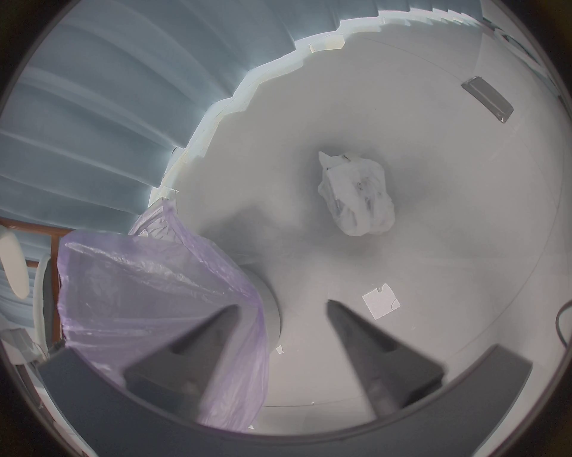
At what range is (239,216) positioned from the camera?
0.291 metres

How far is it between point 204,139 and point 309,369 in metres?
0.643

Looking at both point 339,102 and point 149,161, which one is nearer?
point 339,102

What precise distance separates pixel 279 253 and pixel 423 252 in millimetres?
204

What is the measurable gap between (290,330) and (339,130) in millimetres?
338

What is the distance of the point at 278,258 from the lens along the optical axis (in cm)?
24.0

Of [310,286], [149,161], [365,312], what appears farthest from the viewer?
[149,161]

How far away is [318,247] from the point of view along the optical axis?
21.4 cm

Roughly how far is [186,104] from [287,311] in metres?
0.627

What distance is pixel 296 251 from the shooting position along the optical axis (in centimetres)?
22.9

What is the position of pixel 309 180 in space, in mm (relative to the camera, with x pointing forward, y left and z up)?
(237, -39, 76)

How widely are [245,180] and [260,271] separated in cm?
18.4

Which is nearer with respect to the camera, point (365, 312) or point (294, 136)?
point (365, 312)

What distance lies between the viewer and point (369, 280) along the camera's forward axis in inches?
6.96

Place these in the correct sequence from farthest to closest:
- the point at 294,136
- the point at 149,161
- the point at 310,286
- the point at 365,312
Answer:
the point at 149,161 → the point at 294,136 → the point at 310,286 → the point at 365,312

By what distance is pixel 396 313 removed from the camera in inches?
6.01

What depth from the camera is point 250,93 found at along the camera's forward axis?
37.0cm

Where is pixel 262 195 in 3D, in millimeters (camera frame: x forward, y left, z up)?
(274, 41, 60)

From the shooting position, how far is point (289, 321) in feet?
0.709

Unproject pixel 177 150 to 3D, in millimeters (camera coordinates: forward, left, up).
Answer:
(477, 415, 297)

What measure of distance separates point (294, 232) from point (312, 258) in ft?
0.157

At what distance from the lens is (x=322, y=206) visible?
0.726ft

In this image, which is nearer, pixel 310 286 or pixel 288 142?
pixel 310 286
